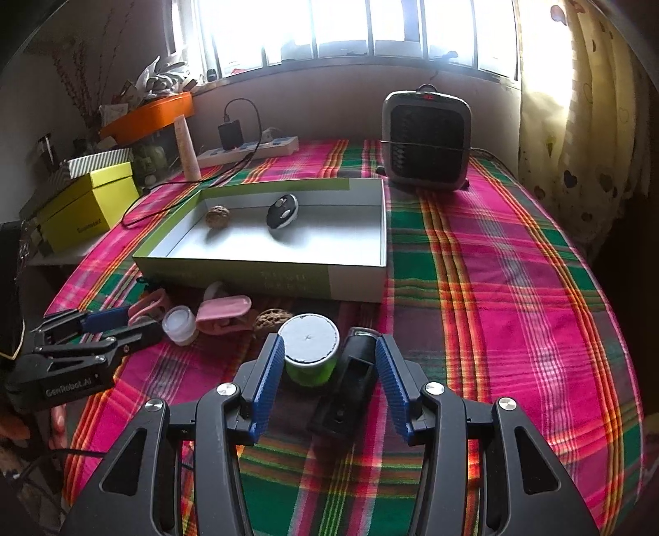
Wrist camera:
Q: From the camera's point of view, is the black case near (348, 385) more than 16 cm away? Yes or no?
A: no
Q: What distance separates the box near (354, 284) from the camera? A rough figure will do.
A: 17 cm
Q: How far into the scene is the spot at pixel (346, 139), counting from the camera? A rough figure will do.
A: 54 cm
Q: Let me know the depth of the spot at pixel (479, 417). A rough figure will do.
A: 6 cm
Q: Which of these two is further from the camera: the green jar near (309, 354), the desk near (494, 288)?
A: the desk
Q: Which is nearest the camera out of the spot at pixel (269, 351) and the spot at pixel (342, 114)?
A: the spot at pixel (269, 351)
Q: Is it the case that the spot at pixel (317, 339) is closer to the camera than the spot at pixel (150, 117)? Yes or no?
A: yes
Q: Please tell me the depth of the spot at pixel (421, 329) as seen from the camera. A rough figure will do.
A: 16 cm
